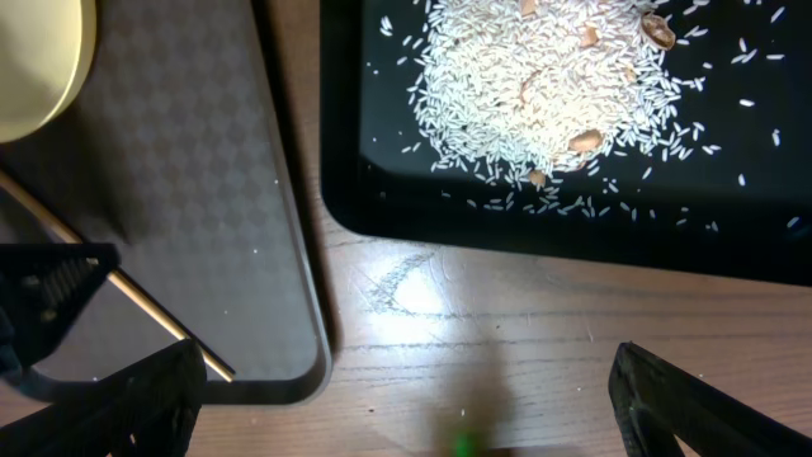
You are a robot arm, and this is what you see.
**Lateral offset direction of the black tray located at (382, 188) relative to the TCP: left or right?**
Left

**i need the depth for the black tray located at (382, 188)**
0.249 m

